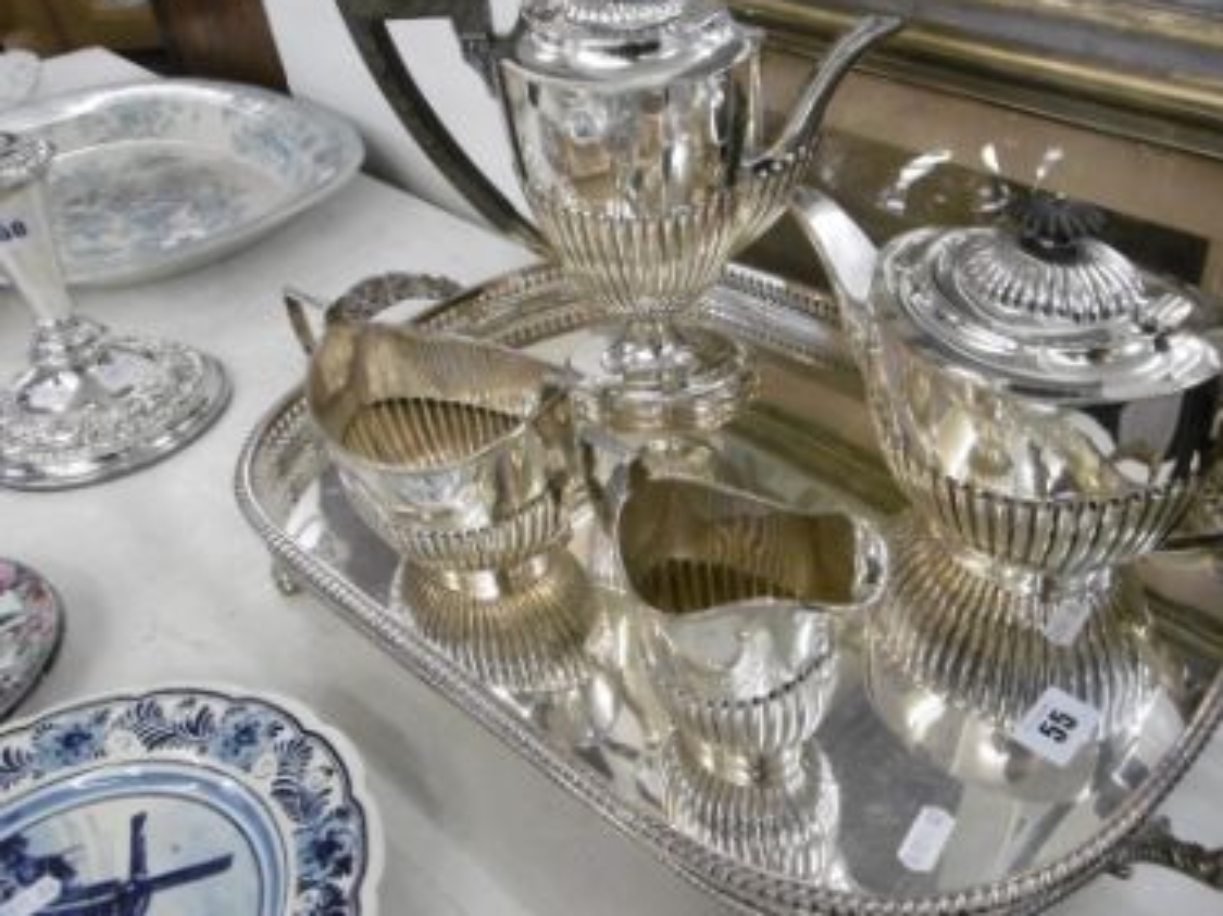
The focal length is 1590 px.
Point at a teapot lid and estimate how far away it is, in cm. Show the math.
Position in the image: (1048, 304)
Opposite edges: (891, 252), (1221, 363)
Size in pixels = sqrt((1221 - 891)^2 + (363 - 252)^2) = 348 px
Real size ≈ 14.3 cm
Depth = focal length * real size / size in pixels = 1590 * 14.3 / 348 = 65.3 cm
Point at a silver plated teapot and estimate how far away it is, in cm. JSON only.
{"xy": [1077, 386], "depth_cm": 63.4}
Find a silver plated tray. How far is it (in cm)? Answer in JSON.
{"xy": [891, 728], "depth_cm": 71.7}
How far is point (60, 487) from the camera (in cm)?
94.9
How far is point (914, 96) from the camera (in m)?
0.906
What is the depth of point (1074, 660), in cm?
74.6
